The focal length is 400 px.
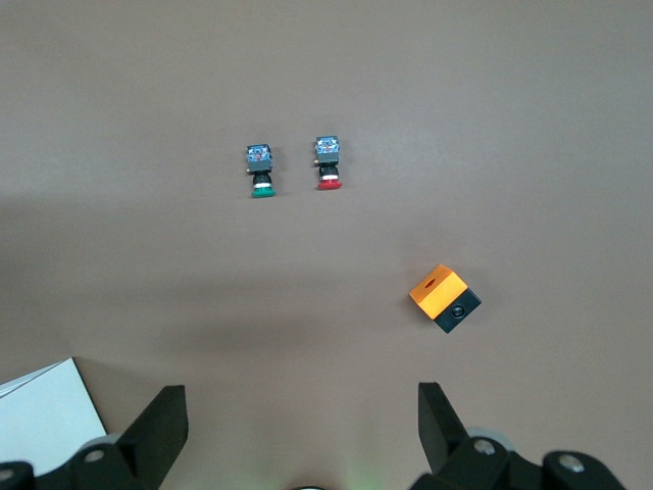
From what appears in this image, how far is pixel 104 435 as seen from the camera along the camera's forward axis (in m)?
0.678

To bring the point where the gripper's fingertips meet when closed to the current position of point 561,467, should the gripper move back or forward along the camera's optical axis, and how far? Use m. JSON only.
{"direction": "back", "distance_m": 0.069}

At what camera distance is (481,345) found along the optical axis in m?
0.667

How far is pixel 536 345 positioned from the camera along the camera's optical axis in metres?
0.665

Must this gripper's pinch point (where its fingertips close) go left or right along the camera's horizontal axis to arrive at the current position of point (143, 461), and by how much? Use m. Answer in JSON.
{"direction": "left", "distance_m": 0.045}

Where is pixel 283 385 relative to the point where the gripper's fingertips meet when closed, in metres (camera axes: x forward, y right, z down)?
(0.517, -0.068, 0.180)

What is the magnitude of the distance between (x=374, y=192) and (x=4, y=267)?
637 millimetres

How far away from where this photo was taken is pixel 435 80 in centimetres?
61.8

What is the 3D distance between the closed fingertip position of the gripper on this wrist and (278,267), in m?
0.499

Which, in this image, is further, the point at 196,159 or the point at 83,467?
the point at 196,159

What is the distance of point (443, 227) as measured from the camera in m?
0.645

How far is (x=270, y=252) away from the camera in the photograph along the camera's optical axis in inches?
25.77

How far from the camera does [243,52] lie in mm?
617

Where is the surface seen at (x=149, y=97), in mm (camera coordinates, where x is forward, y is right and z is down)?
(628, -287, -239)

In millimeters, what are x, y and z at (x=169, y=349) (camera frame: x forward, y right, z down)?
(675, -273, 177)

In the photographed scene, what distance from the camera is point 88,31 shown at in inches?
24.29

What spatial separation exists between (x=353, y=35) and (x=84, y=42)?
1.397ft

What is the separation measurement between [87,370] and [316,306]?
1.368 feet

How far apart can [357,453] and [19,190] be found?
0.728m

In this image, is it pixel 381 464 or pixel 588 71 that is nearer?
pixel 588 71

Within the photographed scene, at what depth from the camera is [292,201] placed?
644 millimetres

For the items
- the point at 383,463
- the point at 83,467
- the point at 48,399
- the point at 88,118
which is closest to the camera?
the point at 83,467

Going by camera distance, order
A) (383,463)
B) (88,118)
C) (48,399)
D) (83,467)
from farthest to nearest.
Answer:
(383,463) → (88,118) → (48,399) → (83,467)

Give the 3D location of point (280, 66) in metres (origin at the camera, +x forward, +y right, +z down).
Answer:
(0.619, -0.077, -0.283)

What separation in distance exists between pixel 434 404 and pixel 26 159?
2.502 ft

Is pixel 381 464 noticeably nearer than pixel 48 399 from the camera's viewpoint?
No

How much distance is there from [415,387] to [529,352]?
201 mm
